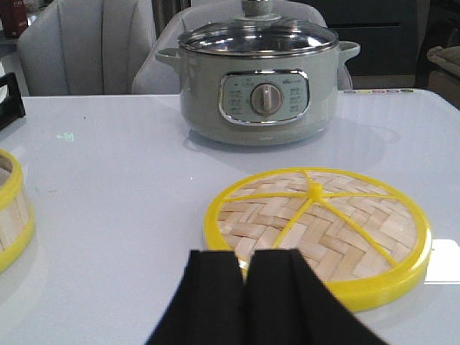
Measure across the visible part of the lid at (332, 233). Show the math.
Actual span ~ 21.2 cm
Opposite edges: (221, 193), (426, 267)
Apparent span = sqrt((426 - 221)**2 + (267 - 193)**2) = 218 px
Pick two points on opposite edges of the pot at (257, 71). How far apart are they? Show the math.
Actual span ~ 20.6 cm
Opposite edges: (215, 140), (280, 16)
Apparent span = sqrt((280 - 215)**2 + (140 - 16)**2) = 140 px
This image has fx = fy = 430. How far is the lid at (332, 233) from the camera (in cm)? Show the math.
Distance from the camera = focal length * actual span / apparent span = 430 * 21.2 / 218 = 41.8 cm
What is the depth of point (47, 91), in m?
1.52
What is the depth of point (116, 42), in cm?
147.1
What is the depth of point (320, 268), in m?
0.35
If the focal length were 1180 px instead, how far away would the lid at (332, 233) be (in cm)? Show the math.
Distance from the camera = focal length * actual span / apparent span = 1180 * 21.2 / 218 = 114.8 cm
